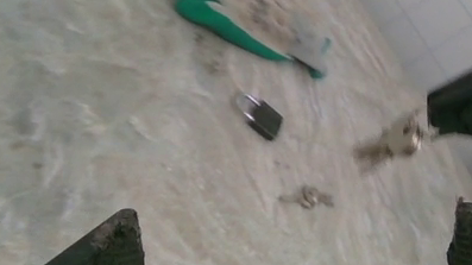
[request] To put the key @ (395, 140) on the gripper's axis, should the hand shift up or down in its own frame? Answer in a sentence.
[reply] For pointing at the key @ (395, 140), the required vertical shift in the end effector's frame is down.
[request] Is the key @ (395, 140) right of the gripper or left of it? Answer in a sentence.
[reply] To reach the key @ (395, 140), the hand has to go right.
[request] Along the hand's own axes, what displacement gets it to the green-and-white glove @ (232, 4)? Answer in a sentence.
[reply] The hand-frame displacement from the fingertips to the green-and-white glove @ (232, 4) is 63 millimeters to the left, 87 millimeters down and 389 millimeters forward.
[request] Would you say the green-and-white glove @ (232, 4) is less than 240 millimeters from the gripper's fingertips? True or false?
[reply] False
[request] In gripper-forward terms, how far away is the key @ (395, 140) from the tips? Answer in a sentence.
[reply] Along the tool axis, the key @ (395, 140) sits beyond the tool tip by 107 millimeters.
